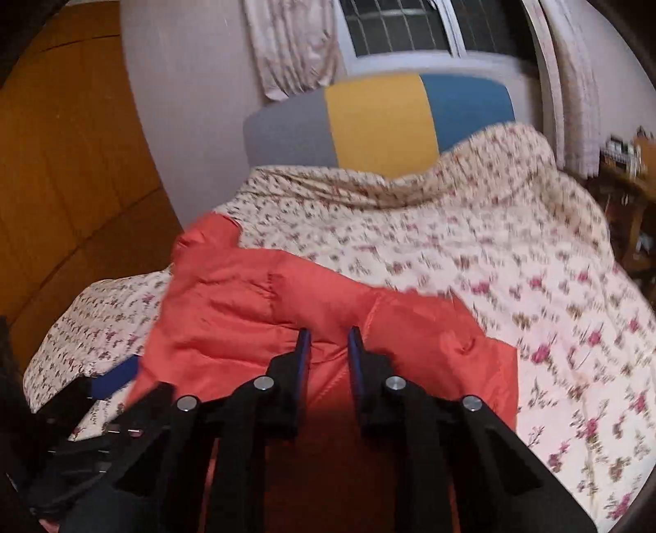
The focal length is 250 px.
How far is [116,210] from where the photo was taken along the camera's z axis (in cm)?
110.9

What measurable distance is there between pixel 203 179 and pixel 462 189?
57.95 inches

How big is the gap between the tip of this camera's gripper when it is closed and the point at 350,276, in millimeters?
230

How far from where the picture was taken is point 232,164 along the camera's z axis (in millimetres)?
1315

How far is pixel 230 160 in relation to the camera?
4.271 feet

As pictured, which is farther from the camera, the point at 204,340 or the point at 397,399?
the point at 204,340

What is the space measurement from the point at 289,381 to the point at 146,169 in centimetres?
191.4

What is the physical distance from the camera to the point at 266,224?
2.526 ft

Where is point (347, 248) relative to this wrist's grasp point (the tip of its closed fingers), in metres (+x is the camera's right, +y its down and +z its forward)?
(0.033, -0.080, 0.287)

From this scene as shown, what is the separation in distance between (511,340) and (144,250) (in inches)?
71.54

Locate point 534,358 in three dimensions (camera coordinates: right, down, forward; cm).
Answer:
(20.8, 8.5, 17.9)

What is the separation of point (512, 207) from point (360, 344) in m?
0.672

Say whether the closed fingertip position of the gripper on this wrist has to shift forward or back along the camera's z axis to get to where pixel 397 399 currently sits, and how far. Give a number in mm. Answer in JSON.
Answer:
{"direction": "back", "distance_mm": 62}

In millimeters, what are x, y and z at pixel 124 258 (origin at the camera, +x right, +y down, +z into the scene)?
(-1247, -102, 1187)

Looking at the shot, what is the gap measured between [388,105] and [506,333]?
86.6 centimetres

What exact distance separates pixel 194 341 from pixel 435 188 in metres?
0.864

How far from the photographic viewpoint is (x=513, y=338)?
20.7 centimetres

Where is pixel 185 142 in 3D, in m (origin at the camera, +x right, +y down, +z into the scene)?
(-0.896, -0.837, 1.262)

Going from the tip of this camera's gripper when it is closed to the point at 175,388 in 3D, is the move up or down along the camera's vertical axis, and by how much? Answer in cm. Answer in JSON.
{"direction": "down", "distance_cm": 2.8}

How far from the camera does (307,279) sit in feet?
0.432

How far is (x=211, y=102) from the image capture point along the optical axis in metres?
1.079

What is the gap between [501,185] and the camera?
699mm

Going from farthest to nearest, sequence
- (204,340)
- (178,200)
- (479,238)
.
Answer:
(178,200)
(479,238)
(204,340)

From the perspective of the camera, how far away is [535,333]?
0.654 ft

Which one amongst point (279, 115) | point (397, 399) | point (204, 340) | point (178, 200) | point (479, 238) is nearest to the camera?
point (397, 399)

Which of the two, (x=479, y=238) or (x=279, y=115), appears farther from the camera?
(x=279, y=115)

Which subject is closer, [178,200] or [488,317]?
[488,317]
